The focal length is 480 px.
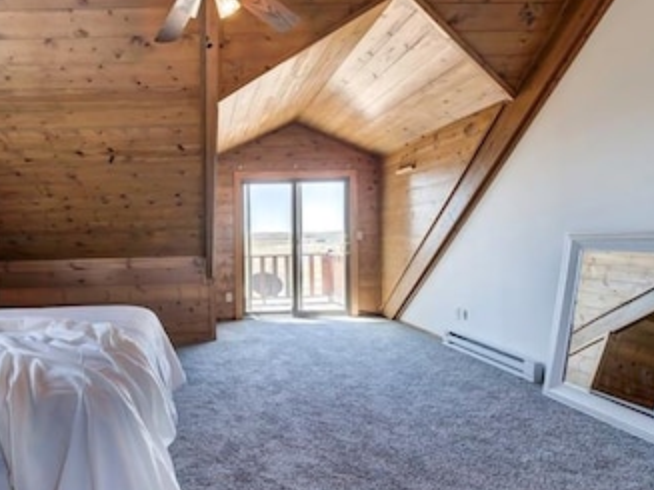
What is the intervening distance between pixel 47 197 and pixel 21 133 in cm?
71

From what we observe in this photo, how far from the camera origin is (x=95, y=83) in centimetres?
288

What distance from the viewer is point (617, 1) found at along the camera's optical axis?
3269mm

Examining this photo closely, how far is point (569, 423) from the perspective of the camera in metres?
3.01

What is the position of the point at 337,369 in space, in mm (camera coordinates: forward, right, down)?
(3884, 11, 958)

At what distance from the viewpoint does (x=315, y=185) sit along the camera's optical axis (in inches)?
251

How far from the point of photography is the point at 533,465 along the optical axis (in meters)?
2.46

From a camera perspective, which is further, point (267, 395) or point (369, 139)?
point (369, 139)

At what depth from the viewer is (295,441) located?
2.50 m

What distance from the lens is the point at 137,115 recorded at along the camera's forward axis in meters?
3.18

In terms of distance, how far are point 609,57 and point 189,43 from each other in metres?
2.52

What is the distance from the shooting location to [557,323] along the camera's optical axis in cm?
348

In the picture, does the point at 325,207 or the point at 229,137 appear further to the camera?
the point at 325,207

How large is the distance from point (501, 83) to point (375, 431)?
8.70 ft

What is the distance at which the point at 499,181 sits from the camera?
4328 mm

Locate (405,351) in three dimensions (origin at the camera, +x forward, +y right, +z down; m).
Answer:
(4.60, 0.60, 0.94)

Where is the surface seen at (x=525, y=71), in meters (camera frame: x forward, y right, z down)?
(3.86, 1.32, -1.26)

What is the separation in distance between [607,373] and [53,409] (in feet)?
9.81

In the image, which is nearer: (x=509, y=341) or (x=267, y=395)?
(x=267, y=395)

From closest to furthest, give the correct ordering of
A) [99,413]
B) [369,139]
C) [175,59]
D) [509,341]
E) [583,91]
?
[99,413], [175,59], [583,91], [509,341], [369,139]

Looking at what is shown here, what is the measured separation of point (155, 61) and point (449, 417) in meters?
2.76

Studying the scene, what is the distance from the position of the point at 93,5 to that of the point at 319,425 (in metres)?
2.69

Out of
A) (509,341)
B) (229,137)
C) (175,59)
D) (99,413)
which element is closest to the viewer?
(99,413)
